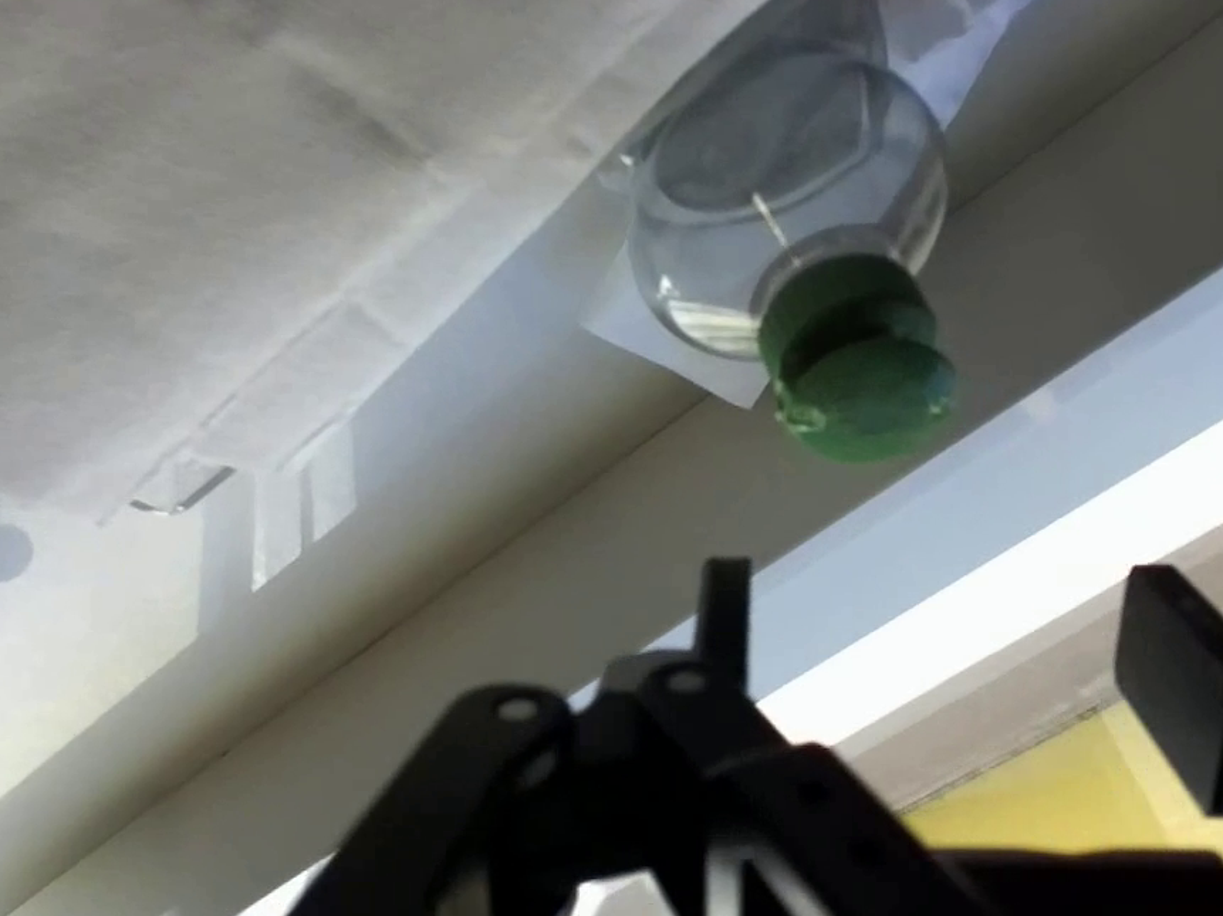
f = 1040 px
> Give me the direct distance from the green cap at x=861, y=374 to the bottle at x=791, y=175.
Measured in 3D, the distance from the green cap at x=861, y=374 to the bottle at x=791, y=175 is 44 millimetres.
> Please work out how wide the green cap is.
The green cap has a width of 29 millimetres.
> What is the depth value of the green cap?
The green cap sits 173 millimetres from the camera.
